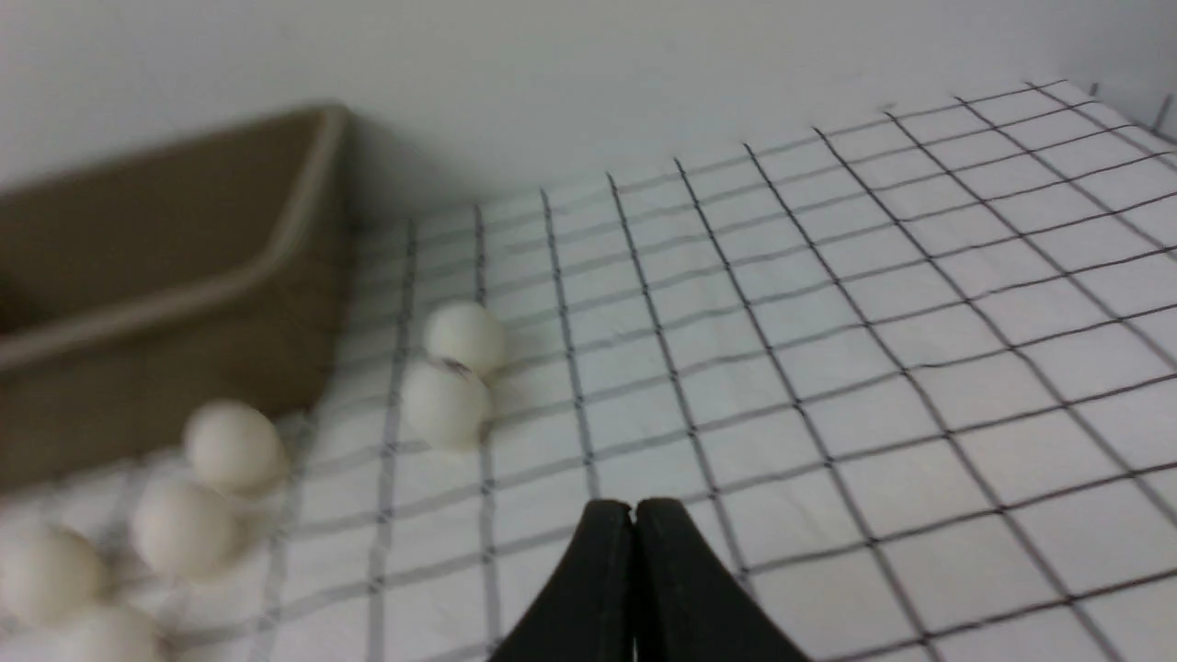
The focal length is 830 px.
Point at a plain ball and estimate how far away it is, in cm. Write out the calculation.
Position in the image: (463, 329)
Edge pixels: (429, 318), (505, 351)
Size in pixels = √((505 − 429)² + (351 − 318)²) = 83 px
Actual size ≈ 4.2 cm
Distance = focal length × actual size ÷ size in pixels = 830 × 4.2 ÷ 83 = 42.0 cm
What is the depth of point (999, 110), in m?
0.546
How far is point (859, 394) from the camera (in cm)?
36.3
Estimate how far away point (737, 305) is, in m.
0.436
